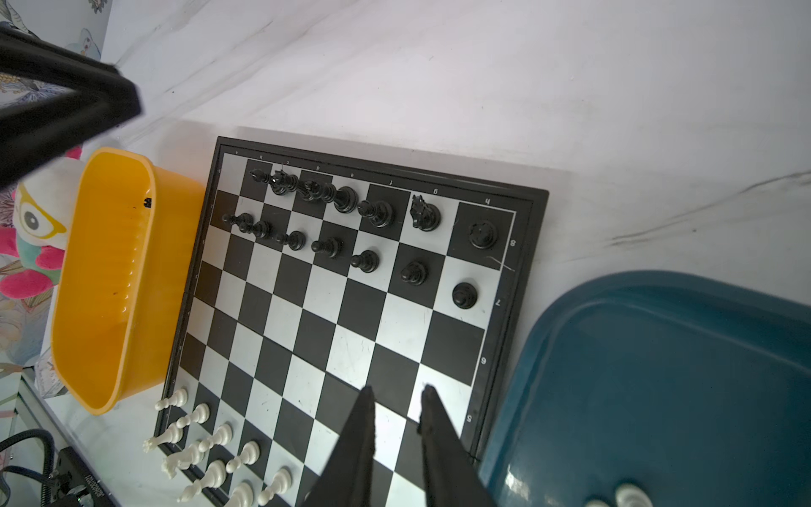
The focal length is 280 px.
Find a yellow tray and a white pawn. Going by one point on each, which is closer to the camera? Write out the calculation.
Yellow tray: pixel (131, 243), depth ≈ 37.2 cm
White pawn: pixel (249, 455), depth ≈ 24.0 cm
Comparison: 24.0 < 37.2
Closer to the camera: white pawn
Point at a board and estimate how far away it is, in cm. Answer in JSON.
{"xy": [297, 328], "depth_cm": 23.8}
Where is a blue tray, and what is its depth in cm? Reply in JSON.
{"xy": [660, 391], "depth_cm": 15.4}
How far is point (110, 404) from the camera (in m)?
0.265
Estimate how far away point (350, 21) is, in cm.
26.4
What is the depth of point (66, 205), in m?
0.363
